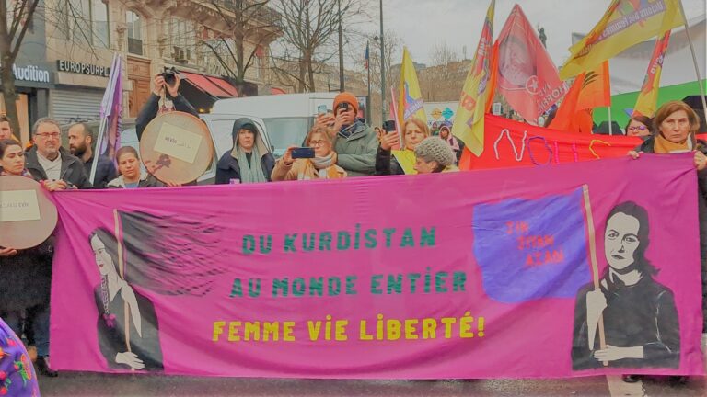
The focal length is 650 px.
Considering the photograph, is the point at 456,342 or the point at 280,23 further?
the point at 280,23

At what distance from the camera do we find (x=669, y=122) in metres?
4.20

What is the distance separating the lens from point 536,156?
652 centimetres

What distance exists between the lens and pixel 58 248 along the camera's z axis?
14.2 feet

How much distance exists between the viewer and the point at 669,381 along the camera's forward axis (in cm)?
397

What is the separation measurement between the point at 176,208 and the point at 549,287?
240 centimetres

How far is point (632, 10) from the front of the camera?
4.89m

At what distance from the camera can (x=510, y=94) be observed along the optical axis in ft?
24.4

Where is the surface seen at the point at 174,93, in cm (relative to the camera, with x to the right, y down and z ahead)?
(-162, -95, 583)

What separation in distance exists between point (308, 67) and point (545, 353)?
22166 mm

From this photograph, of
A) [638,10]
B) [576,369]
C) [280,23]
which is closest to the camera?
[576,369]

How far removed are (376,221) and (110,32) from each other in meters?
24.8

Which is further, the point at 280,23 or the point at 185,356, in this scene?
the point at 280,23

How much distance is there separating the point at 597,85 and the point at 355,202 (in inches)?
165

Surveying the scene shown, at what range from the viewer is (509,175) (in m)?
3.98

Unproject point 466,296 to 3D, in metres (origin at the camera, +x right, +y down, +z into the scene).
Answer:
(0.68, 0.59, 3.92)

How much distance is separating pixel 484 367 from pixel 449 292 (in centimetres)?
48

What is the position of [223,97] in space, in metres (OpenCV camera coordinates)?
(-3.10, -2.40, 15.35)

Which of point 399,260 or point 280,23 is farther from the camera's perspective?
point 280,23

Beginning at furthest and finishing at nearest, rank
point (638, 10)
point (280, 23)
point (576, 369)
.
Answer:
1. point (280, 23)
2. point (638, 10)
3. point (576, 369)

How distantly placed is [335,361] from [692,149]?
8.79 feet

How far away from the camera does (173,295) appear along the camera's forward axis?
13.7 ft

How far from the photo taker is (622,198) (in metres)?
3.84
